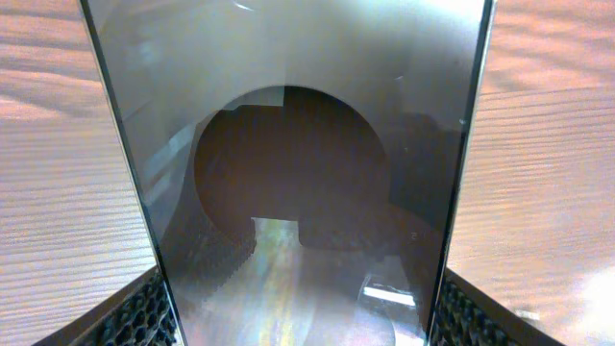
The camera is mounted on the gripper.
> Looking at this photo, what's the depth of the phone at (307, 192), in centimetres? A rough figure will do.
~8 centimetres
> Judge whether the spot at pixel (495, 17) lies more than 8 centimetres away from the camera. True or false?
True
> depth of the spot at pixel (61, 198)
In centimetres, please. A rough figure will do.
~16 centimetres
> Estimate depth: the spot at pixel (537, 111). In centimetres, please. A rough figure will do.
~21 centimetres
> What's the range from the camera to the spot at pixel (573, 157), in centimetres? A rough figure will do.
~23 centimetres
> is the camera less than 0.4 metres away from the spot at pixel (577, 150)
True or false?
True
